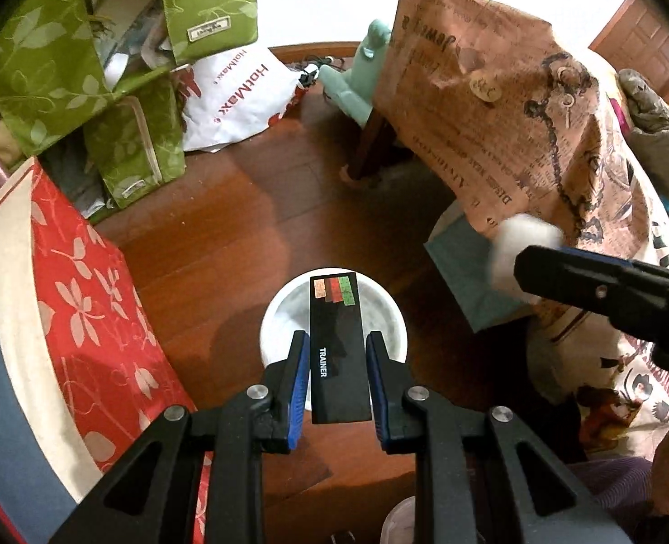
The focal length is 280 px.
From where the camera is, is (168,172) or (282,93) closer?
(168,172)

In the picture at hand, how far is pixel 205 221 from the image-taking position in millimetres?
535

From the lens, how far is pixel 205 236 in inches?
20.66

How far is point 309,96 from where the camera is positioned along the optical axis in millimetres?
732

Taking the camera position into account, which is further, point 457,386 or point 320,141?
point 320,141

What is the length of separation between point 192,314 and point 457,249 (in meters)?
0.54

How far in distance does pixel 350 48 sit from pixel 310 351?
3.759 feet

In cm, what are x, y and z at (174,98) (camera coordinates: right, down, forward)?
(-31.5, -33.7, 39.9)

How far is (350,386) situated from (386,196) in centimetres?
60.1

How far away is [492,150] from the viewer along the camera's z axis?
0.27 metres

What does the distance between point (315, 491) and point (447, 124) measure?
25.49 inches

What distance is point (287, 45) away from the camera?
715 millimetres

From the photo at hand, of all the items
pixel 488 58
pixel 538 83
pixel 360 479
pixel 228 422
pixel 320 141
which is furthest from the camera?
pixel 320 141

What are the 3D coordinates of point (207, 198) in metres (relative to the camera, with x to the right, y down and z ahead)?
(-0.279, -0.162, 0.553)

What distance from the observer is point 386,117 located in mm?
402

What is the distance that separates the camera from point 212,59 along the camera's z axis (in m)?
0.44

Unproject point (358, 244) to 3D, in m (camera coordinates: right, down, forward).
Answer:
(0.052, -0.060, 0.594)

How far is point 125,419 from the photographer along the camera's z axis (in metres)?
0.19

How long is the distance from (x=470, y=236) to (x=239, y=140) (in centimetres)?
57.5

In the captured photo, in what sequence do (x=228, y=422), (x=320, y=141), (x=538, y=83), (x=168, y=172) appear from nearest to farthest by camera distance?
(x=228, y=422)
(x=538, y=83)
(x=168, y=172)
(x=320, y=141)

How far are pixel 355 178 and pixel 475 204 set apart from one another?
0.41m

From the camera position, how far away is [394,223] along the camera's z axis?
0.63 m

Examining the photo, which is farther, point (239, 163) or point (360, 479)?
point (239, 163)
